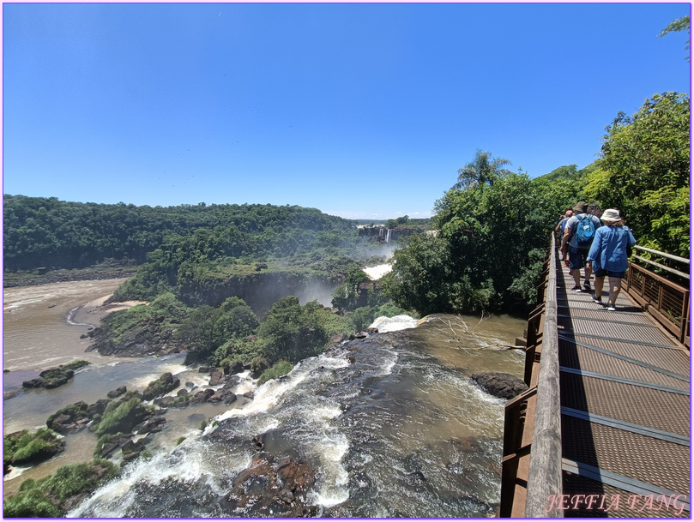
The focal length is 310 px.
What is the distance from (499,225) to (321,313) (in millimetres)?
21101

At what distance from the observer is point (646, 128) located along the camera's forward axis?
9.74 m

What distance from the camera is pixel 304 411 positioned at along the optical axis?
9547 mm

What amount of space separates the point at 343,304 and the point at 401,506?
1667 inches

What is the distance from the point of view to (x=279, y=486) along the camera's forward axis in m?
6.88

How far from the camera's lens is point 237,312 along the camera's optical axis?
3991 centimetres

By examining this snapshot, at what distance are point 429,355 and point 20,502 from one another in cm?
1834

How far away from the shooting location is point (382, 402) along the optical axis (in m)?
9.42

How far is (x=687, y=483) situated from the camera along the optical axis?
7.39ft

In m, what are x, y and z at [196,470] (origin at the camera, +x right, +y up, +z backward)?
(-4.11, -5.70, -8.36)

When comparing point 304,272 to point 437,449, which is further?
point 304,272

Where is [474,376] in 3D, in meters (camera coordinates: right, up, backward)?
(4.31, -3.91, -10.36)

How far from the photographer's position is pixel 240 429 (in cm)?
955

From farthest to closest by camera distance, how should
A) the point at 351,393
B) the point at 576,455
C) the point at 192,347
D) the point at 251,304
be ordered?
the point at 251,304
the point at 192,347
the point at 351,393
the point at 576,455

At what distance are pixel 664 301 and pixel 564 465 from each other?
14.1ft

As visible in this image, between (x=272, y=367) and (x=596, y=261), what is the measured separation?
26.1 metres

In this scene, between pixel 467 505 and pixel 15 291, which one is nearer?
pixel 467 505

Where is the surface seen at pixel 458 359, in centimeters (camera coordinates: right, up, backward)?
(432, -382, -1188)

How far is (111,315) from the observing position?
162ft

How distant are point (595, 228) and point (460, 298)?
11957 mm

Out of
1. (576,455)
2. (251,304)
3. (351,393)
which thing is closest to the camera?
(576,455)

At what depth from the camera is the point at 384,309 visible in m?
33.3

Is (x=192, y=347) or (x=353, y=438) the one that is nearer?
(x=353, y=438)
